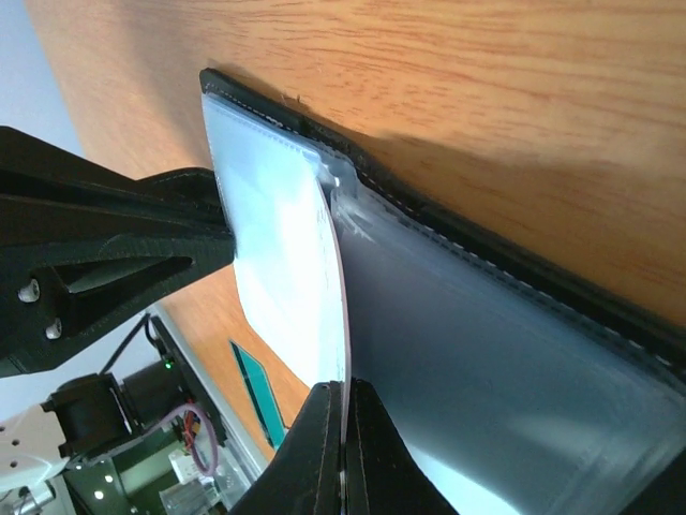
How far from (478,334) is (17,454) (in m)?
0.47

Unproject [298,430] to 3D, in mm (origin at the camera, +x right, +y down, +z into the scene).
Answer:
(-7, 29, 70)

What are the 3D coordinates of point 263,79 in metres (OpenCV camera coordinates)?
(-0.020, -0.046, 0.111)

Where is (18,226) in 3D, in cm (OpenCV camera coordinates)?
(-8.7, -0.7, 11.3)

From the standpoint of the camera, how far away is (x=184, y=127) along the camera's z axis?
178mm

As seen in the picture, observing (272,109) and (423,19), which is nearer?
(423,19)

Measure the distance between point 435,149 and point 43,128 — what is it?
674 mm

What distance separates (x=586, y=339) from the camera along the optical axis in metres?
0.06

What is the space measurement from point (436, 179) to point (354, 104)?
0.03m

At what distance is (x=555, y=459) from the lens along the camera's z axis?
6.6 cm

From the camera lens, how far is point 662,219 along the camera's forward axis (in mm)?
50

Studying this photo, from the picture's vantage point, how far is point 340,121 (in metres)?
0.09

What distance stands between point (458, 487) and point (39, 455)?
44.1cm

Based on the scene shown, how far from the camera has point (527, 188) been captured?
6.2cm

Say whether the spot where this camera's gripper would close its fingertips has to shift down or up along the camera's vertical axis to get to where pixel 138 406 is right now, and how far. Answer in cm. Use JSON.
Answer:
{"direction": "down", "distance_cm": 13.3}

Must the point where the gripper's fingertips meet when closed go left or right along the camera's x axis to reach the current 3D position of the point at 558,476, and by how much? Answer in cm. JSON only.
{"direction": "right", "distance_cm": 3.4}

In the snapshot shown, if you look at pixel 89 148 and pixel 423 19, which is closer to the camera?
pixel 423 19

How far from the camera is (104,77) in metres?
0.27

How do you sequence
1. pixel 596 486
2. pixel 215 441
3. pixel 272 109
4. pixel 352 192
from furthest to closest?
pixel 215 441
pixel 272 109
pixel 352 192
pixel 596 486

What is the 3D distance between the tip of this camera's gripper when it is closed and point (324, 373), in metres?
0.04

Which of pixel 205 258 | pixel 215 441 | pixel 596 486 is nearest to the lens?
pixel 596 486

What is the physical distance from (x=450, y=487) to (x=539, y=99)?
0.278 ft

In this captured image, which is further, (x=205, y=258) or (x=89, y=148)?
(x=89, y=148)

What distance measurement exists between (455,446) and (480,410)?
16mm

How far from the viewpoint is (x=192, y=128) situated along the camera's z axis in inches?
6.74

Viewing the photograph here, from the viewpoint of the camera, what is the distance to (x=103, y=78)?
274 mm

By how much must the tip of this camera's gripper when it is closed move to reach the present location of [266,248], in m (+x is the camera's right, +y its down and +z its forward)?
(-0.024, -0.036, 0.039)
